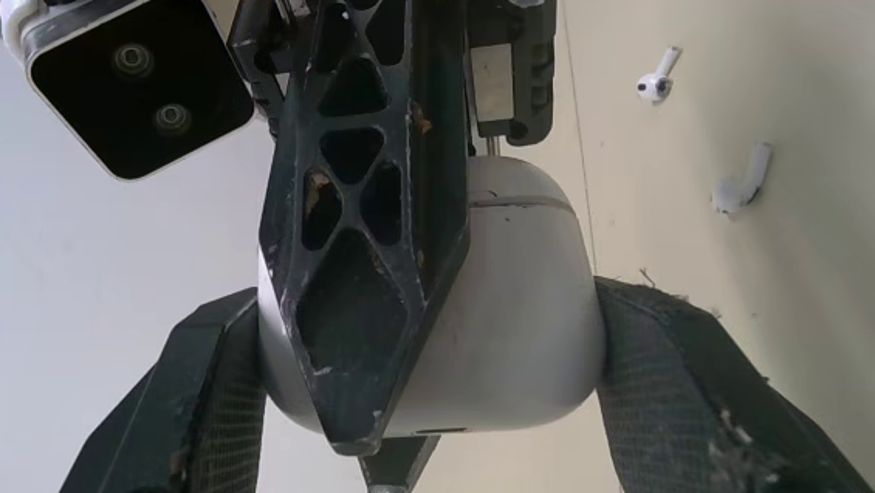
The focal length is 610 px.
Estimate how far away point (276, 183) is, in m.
0.08
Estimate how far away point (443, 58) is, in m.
0.09
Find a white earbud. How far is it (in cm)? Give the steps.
Position in the image: (736, 193)
Opposite edges: (718, 210), (771, 154)
Span in the image = √((771 − 718)² + (210 − 154)²) = 77 px
True span ≈ 3.3 cm
Depth = focal length × true span / span in the image = 610 × 3.3 / 77 = 26.1 cm
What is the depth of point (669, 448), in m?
0.07
